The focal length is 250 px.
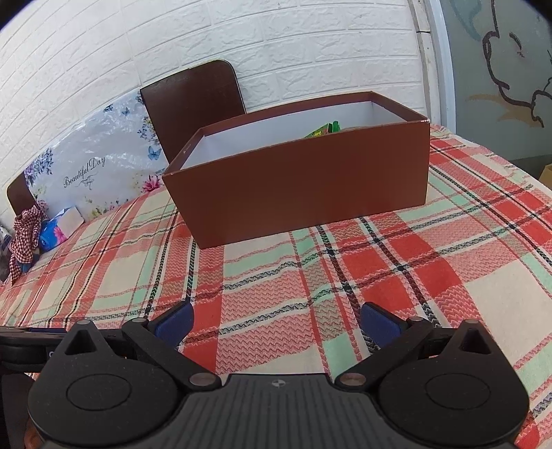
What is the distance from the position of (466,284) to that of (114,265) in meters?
0.431

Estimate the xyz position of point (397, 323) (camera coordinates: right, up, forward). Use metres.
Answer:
(0.047, -0.032, 0.092)

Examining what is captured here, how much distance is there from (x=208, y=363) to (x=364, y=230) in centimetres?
19.6

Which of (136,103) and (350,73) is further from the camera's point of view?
(350,73)

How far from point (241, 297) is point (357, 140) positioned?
0.589 feet

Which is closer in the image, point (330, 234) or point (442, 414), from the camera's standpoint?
point (442, 414)

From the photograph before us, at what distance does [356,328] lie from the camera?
164 millimetres

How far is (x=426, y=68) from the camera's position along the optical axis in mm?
470

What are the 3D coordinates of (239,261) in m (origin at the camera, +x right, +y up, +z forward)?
(-0.042, -0.019, 0.267)

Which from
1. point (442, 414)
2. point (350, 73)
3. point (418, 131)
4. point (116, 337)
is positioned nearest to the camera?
point (442, 414)

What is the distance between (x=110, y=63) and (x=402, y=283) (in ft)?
2.291

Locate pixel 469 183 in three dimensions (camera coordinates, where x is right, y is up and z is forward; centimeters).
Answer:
(25.5, 8.0, 26.9)

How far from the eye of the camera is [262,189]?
0.252m

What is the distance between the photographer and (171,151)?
0.526 meters

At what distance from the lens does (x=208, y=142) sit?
38.4cm

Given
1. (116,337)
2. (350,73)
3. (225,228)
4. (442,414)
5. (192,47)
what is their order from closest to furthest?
(442,414) < (116,337) < (225,228) < (192,47) < (350,73)

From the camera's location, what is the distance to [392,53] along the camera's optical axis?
46.0cm

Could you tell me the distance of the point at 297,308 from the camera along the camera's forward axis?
195mm

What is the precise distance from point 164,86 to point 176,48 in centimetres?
9.7

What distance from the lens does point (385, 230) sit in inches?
9.82

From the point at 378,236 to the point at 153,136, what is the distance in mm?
518

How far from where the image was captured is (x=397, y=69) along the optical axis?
1.599ft
